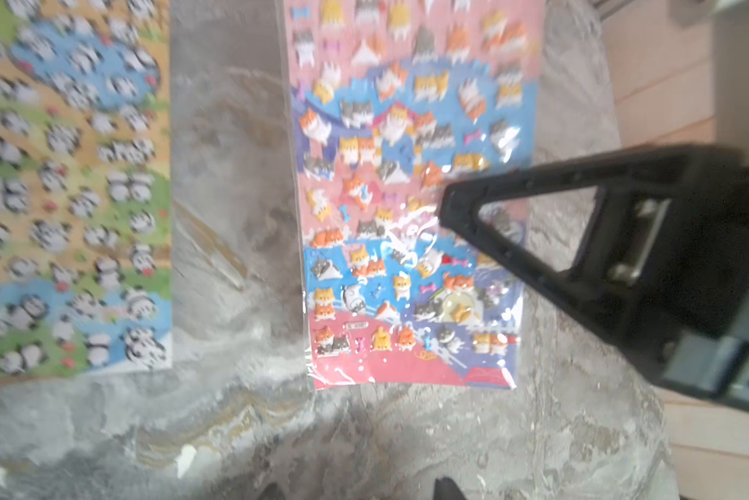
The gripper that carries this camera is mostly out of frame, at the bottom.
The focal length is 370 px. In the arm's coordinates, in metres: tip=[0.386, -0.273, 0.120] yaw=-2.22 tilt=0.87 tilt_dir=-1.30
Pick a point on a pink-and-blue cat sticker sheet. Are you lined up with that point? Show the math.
Pink-and-blue cat sticker sheet: pixel (411, 181)
Going straight down, the gripper lands at: (236, 434)
Offset right in the image ≈ 0.035 m
Offset up in the image ≈ 0.098 m
Image right, in the arm's axes = (cos(yaw), sin(yaw)) = (cos(-2.22), sin(-2.22)) = (-0.605, -0.797)
Image up, in the arm's axes = (-sin(yaw), cos(yaw)) = (0.797, -0.605)
Move = offset right · image right + offset up · image up = 0.035 · (-0.605, -0.797) + 0.098 · (0.797, -0.605) = (0.057, -0.087) m
Goal = tip + move = (0.386, -0.273) + (0.057, -0.087) = (0.443, -0.360) m
Distance to move = √(0.057² + (-0.087)²) = 0.104 m
Lined up (within 0.02 m)? 0.104 ≥ 0.02, so no
